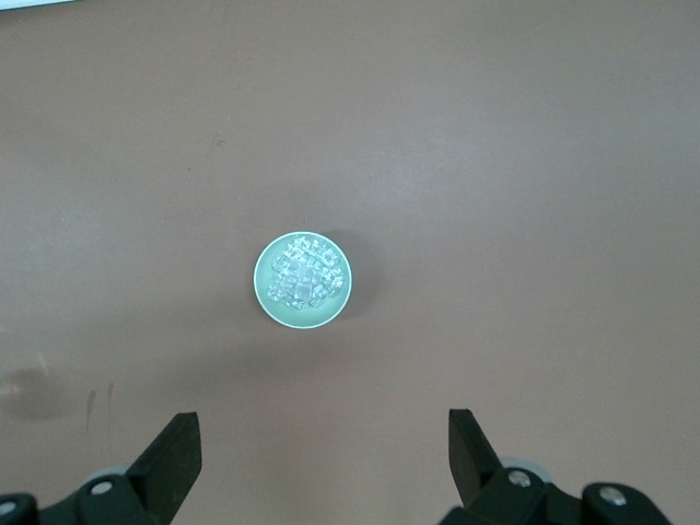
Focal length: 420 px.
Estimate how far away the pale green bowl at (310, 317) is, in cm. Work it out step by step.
Physical size ≈ 13.5 cm
Edge pixels: (254, 280), (351, 280)
Size in the image = 351 - 254 = 97 px
Depth = focal length * physical size / size in the image = 420 * 13.5 / 97 = 58.5 cm
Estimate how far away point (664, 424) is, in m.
0.65
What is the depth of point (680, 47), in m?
0.60
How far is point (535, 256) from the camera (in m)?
0.63
